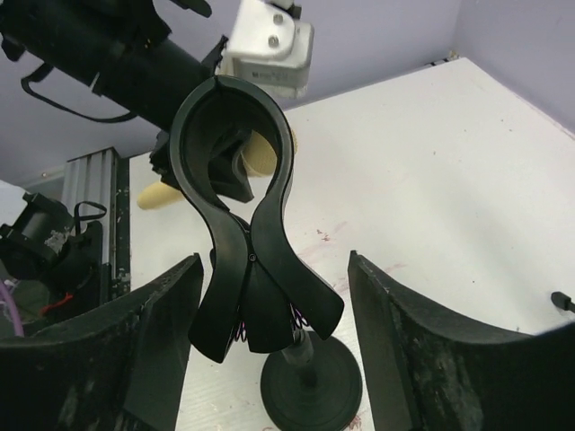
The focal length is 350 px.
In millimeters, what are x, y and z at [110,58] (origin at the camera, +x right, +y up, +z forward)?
(-106, 93, 205)

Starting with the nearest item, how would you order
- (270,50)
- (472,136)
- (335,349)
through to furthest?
(270,50)
(335,349)
(472,136)

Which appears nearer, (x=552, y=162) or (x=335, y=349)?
(x=335, y=349)

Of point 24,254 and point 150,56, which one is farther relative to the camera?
point 24,254

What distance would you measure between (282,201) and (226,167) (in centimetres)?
16.6

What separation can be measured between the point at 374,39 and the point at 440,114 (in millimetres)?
211

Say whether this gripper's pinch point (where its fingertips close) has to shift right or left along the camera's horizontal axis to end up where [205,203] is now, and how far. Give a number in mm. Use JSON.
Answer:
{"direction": "left", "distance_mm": 23}

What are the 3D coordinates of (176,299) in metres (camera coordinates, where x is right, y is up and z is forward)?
(-0.037, -0.027, 0.115)

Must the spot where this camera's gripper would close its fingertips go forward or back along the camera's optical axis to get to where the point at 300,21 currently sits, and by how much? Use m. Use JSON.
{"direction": "forward", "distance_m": 0.039}

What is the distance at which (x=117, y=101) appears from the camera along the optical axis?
0.231 metres

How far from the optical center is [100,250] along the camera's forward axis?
0.538 metres

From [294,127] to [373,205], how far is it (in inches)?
9.26

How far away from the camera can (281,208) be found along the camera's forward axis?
12.0 centimetres

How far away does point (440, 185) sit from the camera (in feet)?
1.727

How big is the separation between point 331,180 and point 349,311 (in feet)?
0.716

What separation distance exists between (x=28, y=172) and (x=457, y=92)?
2.761ft

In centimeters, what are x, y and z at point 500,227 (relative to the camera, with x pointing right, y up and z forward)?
(28.3, -1.4, 46.9)

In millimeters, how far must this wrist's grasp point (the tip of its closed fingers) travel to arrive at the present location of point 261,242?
33

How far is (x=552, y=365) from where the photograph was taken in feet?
0.132

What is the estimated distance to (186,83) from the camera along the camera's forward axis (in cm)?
23.2

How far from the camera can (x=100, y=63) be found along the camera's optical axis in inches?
8.10

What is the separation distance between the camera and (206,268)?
1.626 ft

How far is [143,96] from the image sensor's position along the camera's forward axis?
22.6 centimetres

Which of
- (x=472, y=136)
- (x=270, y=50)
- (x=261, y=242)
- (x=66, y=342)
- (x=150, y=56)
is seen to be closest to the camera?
(x=66, y=342)

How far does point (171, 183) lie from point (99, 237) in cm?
34.3

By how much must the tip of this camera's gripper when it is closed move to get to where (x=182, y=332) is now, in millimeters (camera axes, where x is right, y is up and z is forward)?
(-31, -20, -28)

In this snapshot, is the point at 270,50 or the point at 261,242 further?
the point at 270,50
